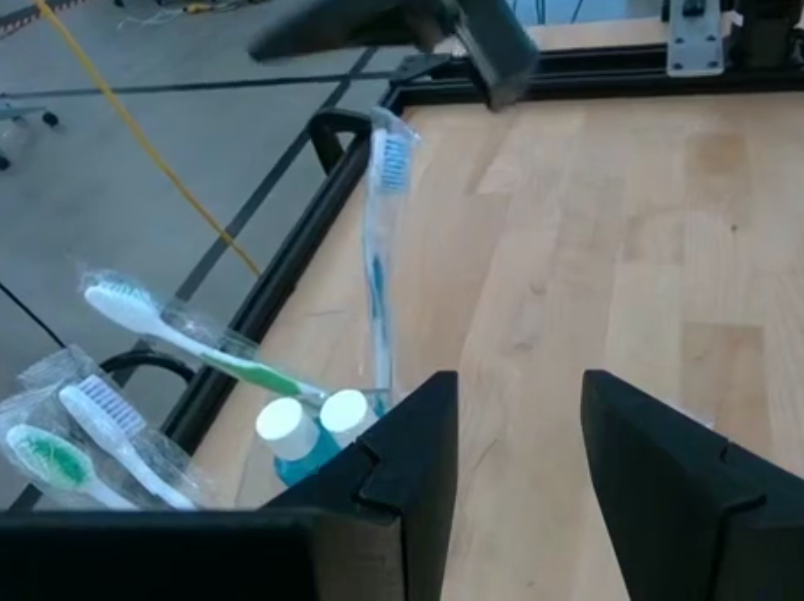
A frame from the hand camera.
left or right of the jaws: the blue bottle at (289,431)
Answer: Left.
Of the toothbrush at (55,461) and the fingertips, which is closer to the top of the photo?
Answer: The fingertips.
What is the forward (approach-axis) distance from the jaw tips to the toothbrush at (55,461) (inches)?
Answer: 2.5 inches.
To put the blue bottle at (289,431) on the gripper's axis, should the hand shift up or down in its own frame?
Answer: Down.
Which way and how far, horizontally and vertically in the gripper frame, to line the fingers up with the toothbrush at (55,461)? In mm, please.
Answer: Left by 150 millimeters, down by 65 millimeters.
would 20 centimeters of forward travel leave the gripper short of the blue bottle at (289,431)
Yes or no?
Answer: No.
